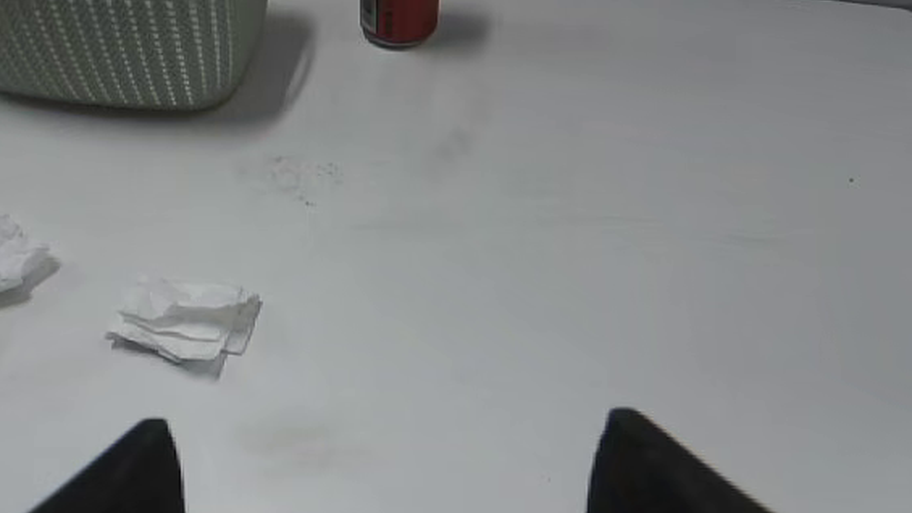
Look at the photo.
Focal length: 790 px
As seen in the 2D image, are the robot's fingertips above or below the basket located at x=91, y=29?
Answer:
below
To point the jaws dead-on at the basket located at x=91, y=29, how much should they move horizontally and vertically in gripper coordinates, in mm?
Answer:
left: 133 and up: 40
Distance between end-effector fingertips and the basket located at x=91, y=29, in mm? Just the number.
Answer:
325
